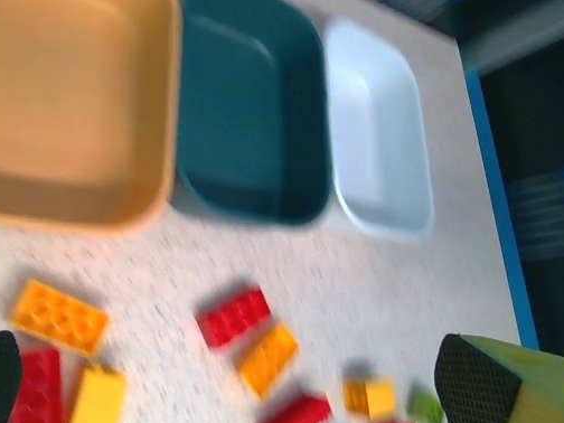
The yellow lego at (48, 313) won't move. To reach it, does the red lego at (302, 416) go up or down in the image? Up
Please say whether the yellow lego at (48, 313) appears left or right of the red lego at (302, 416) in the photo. Left
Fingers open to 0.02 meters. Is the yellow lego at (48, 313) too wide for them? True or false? True
